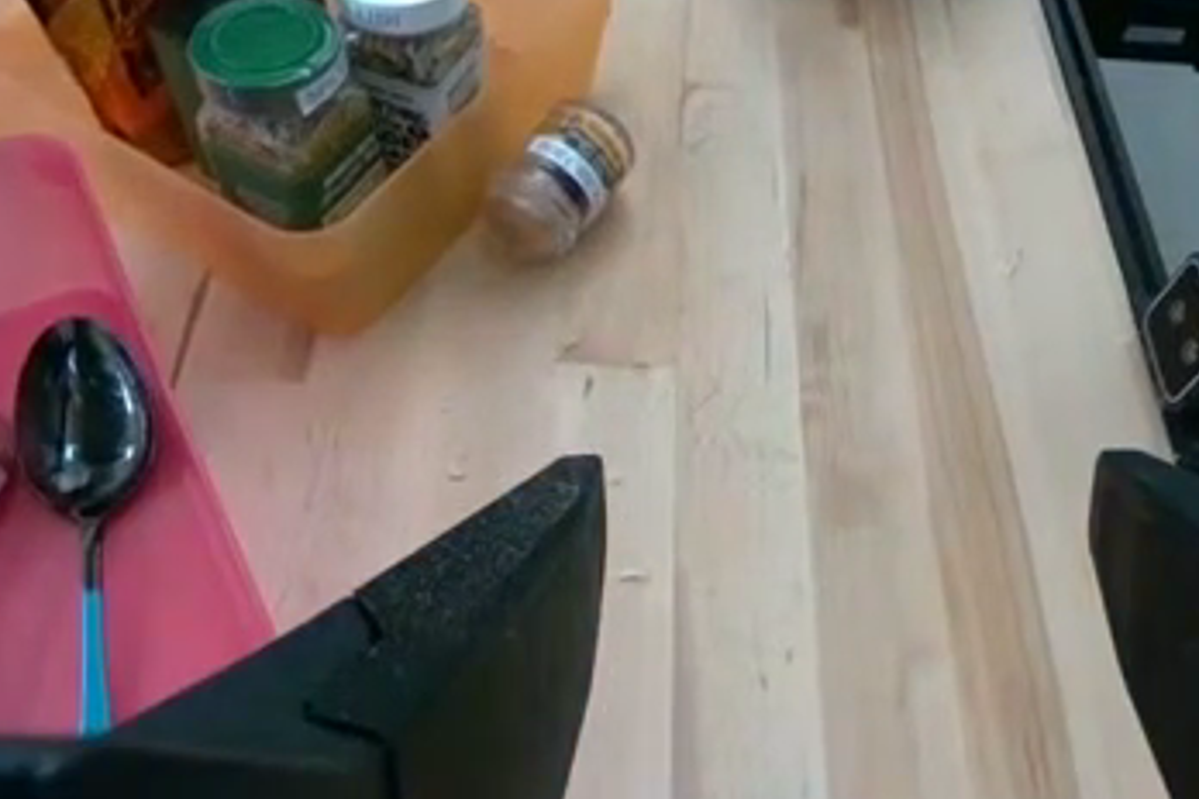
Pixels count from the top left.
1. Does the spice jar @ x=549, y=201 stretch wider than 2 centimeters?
Yes
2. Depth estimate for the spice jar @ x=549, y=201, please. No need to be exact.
It's roughly 42 centimeters from the lens.
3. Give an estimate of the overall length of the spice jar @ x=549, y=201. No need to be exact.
close to 6 centimeters
